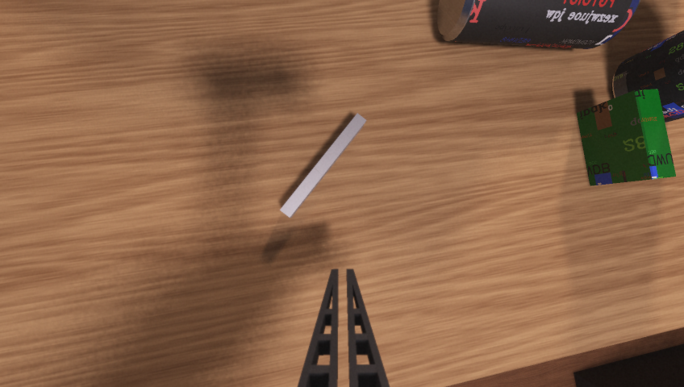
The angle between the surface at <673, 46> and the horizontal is 89°.
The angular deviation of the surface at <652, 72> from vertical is 0°.
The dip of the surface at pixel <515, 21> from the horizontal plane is 63°.
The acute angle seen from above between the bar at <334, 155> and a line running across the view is 53°.
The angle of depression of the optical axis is 82°.
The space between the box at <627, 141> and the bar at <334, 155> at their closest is 19.3 centimetres.
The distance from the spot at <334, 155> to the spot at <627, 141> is 22.1 centimetres.
